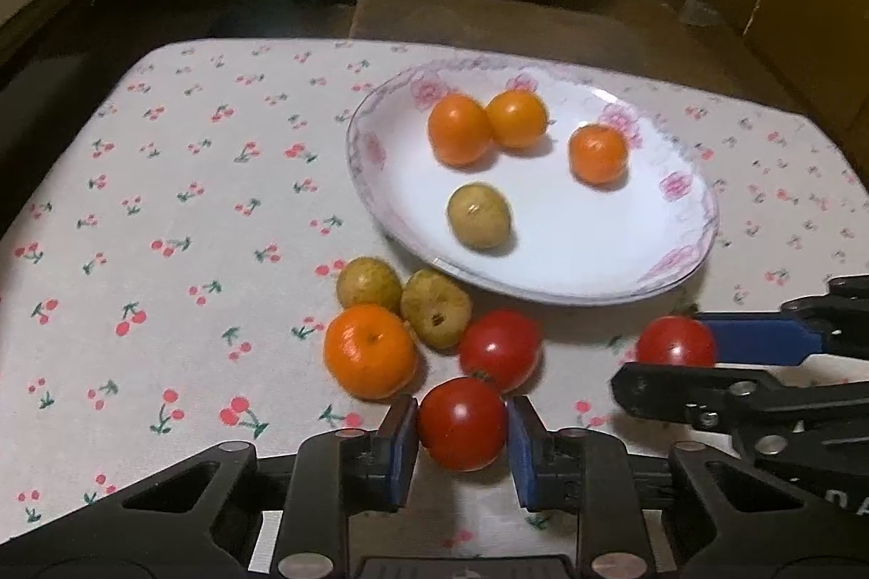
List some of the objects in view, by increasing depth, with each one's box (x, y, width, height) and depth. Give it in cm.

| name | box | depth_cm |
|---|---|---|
| orange tangerine | [323, 303, 95, 97] | 18.0 |
| white floral plate | [348, 56, 369, 250] | 25.2 |
| orange tangerine | [427, 94, 64, 73] | 25.4 |
| orange tangerine | [568, 125, 60, 60] | 26.6 |
| orange tangerine | [486, 90, 62, 60] | 27.2 |

